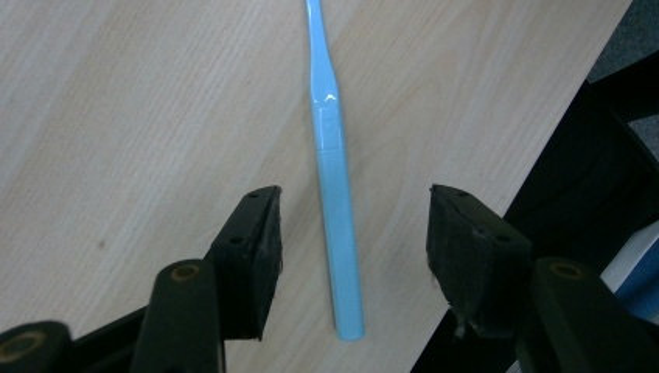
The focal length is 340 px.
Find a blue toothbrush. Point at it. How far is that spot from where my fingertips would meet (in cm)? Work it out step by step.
Where the fingertips would meet: at (358, 208), depth ≈ 11.4 cm
Blue toothbrush: at (334, 193), depth ≈ 14.2 cm
Forward = object depth - fingertip depth = 14.2 - 11.4 = 2.8 cm
Right of the fingertips ≈ -0.7 cm
Down from the fingertips ≈ -0.5 cm
Total distance = √(forward² + right² + down²) = √(2.8² + (-0.7)² + (-0.5)²) = 2.9 cm
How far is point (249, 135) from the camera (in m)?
0.144
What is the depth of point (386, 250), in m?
0.155
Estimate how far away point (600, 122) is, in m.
0.208
